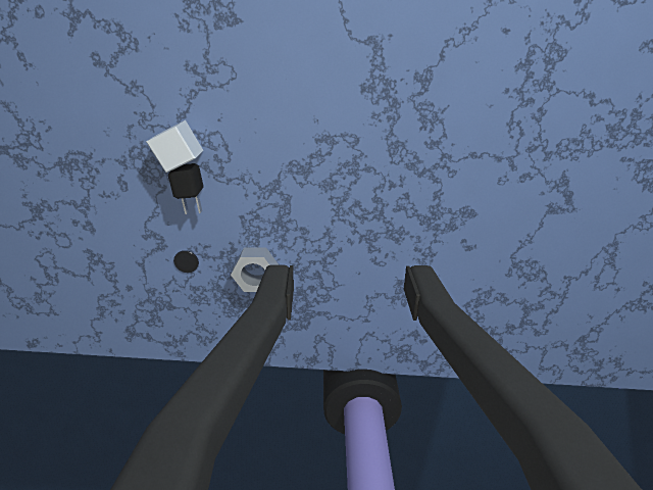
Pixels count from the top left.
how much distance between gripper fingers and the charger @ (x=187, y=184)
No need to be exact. 11 inches
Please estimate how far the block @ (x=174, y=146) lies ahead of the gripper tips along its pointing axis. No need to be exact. 9 inches
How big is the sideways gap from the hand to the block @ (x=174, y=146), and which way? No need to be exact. left by 5 inches
